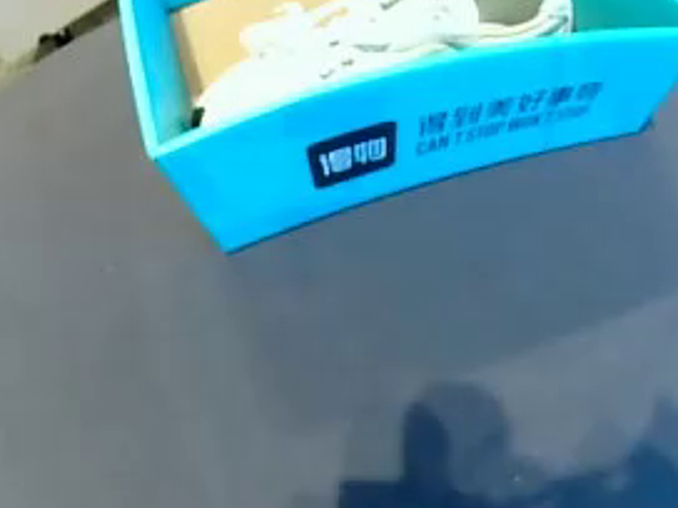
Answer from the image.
Pick the nearer of the point at (664,389) and the point at (529,56). Format: JSON
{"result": "point at (529,56)"}
Between the point at (529,56) and the point at (512,337), how far is it, in centimeters? Roughly is fine. Format: JSON
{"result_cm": 19}
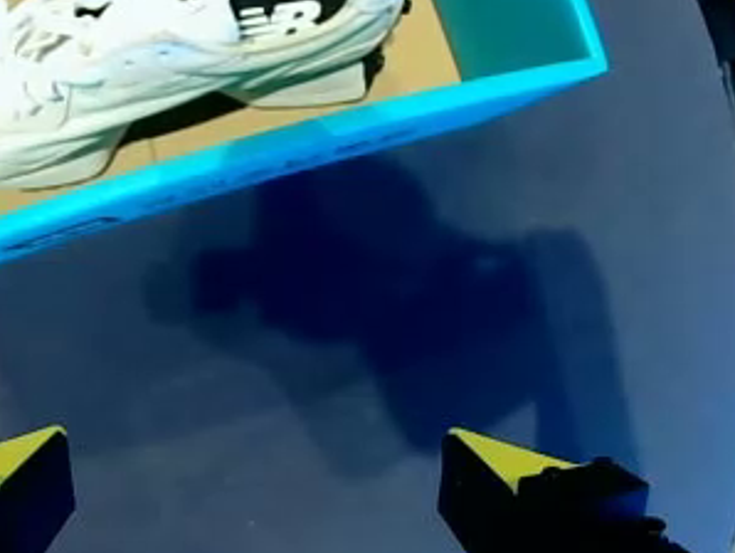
Pick the nearer of the white sneaker at pixel (151,40) and the point at (524,62). Format: JSON
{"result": "white sneaker at pixel (151,40)"}
Between the point at (75,460) and the white sneaker at pixel (151,40), how far is it, in centimeters? Roughly is fine. Format: JSON
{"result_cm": 28}
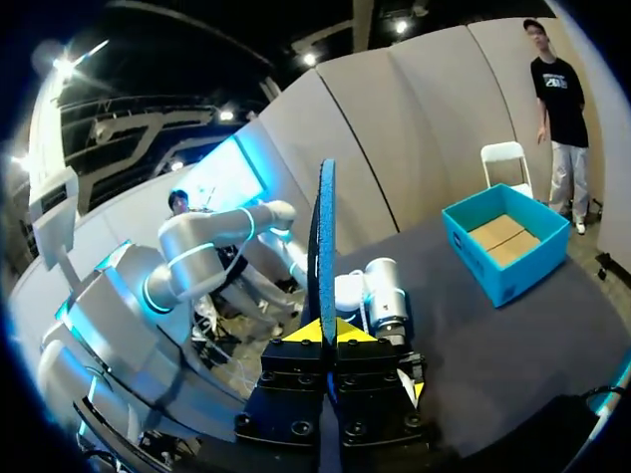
Pick the nearer of the point at (290,209) and the point at (229,149). Format: JSON
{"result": "point at (290,209)"}
Between the point at (302,186) and the point at (184,95), how far is it, in centimeters? Roughly is fine. Format: JSON
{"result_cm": 306}
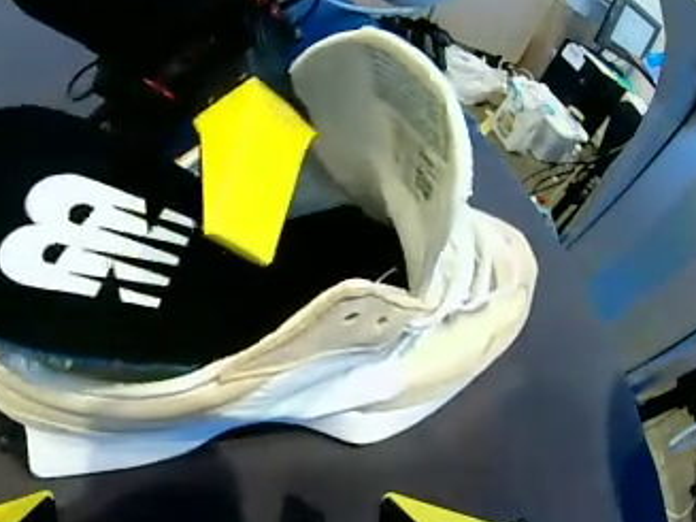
Pick the nearer of the black insole at pixel (75,248) and the point at (156,384). Format: JSON
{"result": "black insole at pixel (75,248)"}
Between the point at (113,322) and the point at (537,67), how far is it, in centimeters? Roughly is fine. Format: JSON
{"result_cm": 296}
